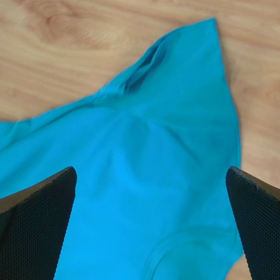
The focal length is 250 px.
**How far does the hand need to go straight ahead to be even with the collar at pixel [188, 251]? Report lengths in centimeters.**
approximately 0.7 cm

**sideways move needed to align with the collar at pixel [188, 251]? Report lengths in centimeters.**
right 4.3 cm

